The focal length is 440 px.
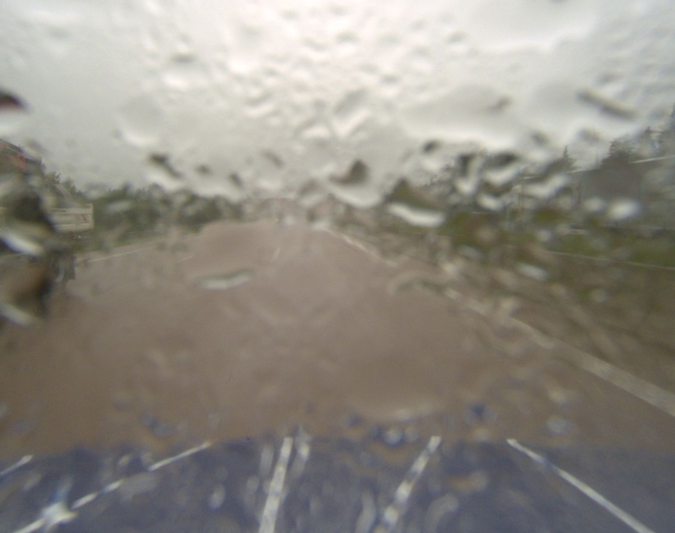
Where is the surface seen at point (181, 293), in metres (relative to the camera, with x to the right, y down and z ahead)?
(-3.50, 0.59, 9.37)

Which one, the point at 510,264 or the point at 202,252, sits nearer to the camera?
the point at 510,264

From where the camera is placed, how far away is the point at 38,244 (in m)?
9.36

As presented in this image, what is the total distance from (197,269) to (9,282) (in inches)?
257

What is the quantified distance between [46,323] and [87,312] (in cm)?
83

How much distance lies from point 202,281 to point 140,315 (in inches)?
150

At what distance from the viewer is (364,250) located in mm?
18994

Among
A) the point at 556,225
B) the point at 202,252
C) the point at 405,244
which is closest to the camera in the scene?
the point at 405,244

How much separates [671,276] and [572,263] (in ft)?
4.53

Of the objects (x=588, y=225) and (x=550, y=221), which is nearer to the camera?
(x=588, y=225)

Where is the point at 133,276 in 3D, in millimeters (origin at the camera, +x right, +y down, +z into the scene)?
(-6090, 315, 12336)

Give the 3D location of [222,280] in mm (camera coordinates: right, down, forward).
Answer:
(-3102, 357, 11264)

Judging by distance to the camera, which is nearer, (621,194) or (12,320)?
(12,320)

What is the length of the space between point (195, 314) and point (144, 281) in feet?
16.1

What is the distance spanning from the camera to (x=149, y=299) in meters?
8.82

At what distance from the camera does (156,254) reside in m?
19.4

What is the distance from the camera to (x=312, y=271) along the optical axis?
1261cm

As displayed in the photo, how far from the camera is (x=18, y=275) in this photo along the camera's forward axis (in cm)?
766

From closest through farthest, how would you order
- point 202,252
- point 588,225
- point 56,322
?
point 56,322 → point 202,252 → point 588,225

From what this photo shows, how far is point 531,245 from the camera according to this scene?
9.52 m

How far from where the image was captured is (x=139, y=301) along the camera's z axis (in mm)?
8599

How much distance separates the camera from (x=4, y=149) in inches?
331

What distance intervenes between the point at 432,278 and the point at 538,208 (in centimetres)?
2229
